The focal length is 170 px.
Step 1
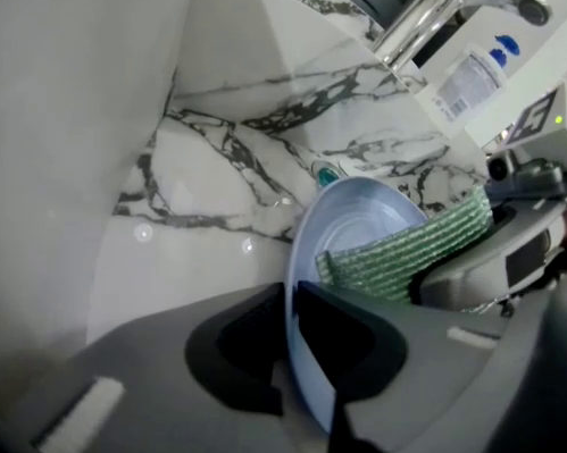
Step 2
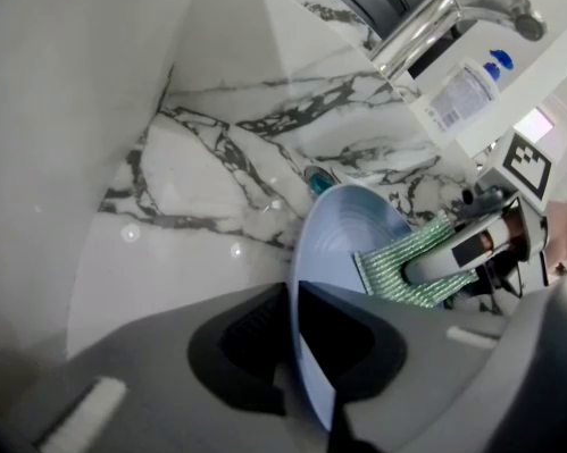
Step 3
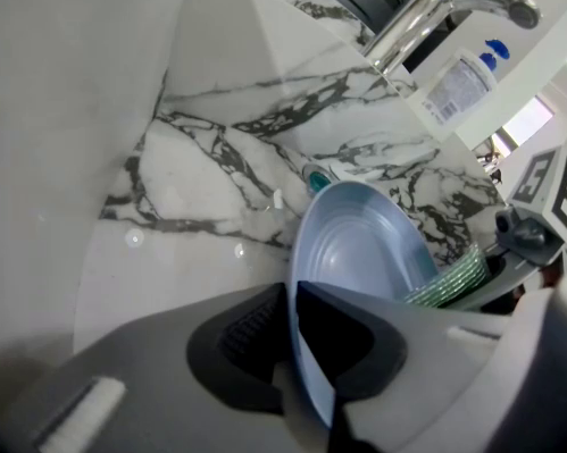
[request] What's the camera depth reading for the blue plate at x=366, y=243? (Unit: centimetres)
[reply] About 18.3cm.
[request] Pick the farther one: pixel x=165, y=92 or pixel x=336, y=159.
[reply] Pixel x=336, y=159.
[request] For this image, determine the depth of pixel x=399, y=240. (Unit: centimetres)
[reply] About 21.1cm.
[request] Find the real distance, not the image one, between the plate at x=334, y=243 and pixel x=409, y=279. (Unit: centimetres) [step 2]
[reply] About 8.6cm.
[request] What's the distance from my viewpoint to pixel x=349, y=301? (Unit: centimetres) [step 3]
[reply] About 8.4cm.
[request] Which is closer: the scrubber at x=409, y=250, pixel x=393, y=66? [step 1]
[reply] The scrubber at x=409, y=250.
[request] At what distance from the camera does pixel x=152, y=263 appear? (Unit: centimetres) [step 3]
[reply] About 8.5cm.
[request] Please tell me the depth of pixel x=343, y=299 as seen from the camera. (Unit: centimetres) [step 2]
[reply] About 8.7cm.
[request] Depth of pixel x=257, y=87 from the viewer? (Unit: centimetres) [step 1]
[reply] About 12.7cm.
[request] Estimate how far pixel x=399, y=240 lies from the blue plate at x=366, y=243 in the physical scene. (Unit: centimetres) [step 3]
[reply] About 7.2cm.
